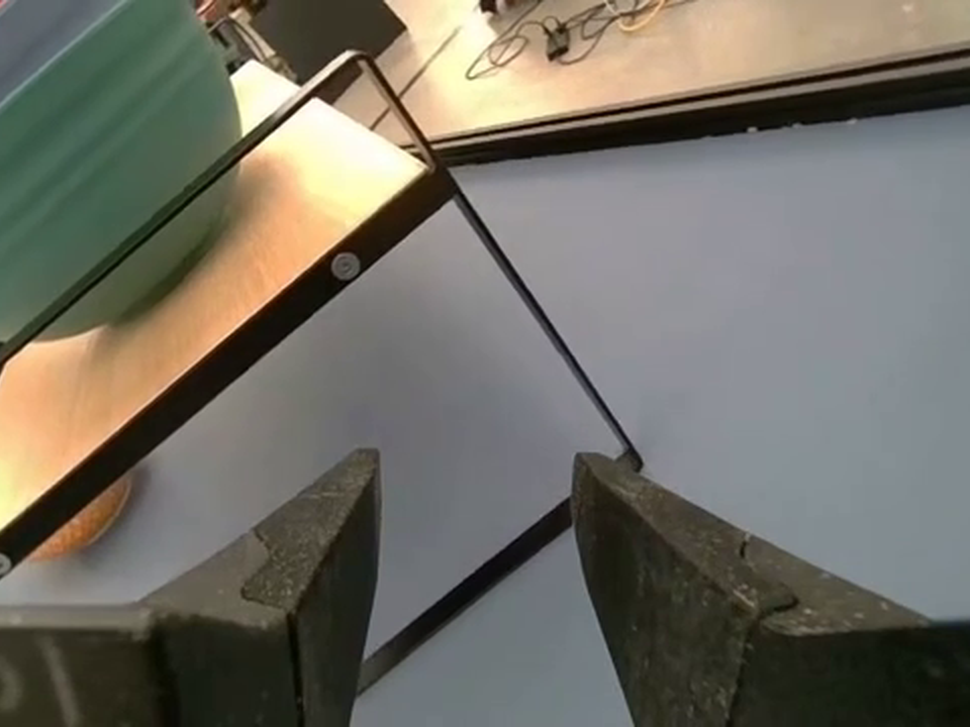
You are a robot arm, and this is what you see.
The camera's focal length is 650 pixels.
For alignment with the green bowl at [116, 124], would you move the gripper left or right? left
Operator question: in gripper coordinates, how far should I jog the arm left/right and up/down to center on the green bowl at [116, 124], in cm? 10.0 left, then 5.6 up
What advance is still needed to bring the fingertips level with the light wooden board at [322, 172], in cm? 14.2
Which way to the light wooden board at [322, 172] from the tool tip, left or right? left
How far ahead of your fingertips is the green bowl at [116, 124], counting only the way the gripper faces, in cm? 10.5
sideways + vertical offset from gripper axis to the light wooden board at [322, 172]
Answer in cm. 4.6 left, then 3.9 up
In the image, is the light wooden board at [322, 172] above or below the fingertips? above
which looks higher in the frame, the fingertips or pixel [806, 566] the fingertips
